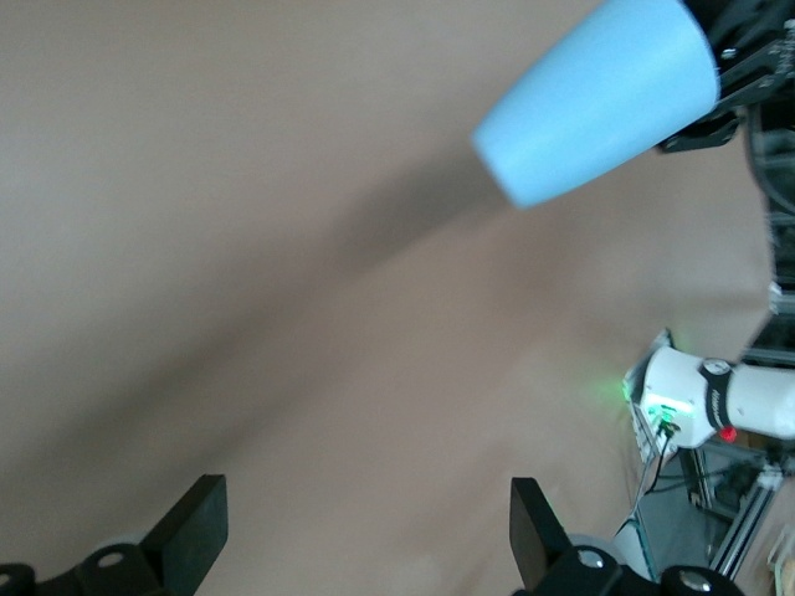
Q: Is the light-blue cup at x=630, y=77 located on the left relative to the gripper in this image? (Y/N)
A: N
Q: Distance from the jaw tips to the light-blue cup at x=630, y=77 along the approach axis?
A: Approx. 10.7 cm.
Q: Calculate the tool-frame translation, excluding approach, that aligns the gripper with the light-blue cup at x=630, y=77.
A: Right 13.3 cm; up 17.4 cm.
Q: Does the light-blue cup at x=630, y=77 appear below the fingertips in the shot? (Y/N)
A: N.
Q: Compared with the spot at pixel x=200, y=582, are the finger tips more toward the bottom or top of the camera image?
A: Top.
